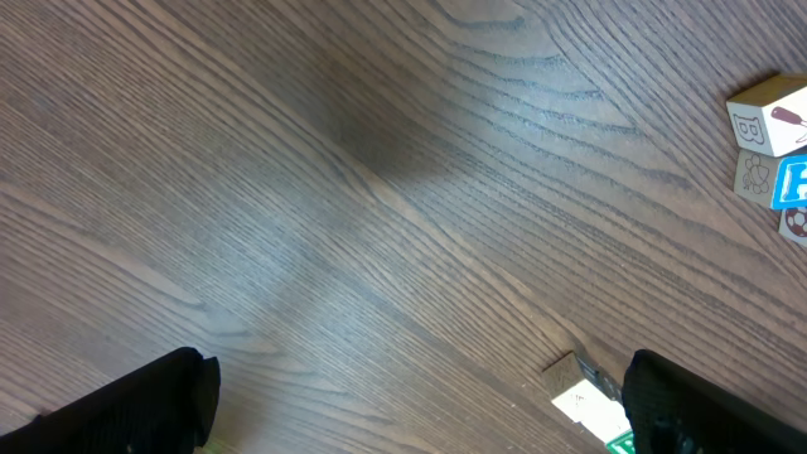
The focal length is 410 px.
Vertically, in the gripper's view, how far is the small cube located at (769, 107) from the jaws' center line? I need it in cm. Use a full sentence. To line the gripper up with the small cube located at (769, 107) in its own frame, it must move 3.6 cm up.
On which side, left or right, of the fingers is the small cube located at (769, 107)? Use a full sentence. Relative to the end effector, the small cube located at (769, 107) falls on the right.
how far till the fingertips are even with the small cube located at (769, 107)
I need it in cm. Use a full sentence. The gripper's remaining advance to be level with the small cube located at (769, 107) is 14.2 cm.
